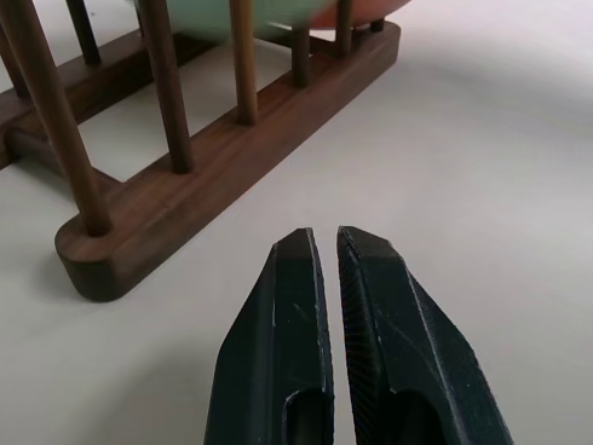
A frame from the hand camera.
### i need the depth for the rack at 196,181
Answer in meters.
Roughly 0.159 meters

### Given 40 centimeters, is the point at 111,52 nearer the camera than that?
Yes

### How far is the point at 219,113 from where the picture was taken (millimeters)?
Roughly 220 millimeters

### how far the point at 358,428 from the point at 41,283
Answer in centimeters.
Roughly 11.5 centimeters

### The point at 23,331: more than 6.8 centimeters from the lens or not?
Yes

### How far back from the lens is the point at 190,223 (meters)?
Roughly 0.158 meters

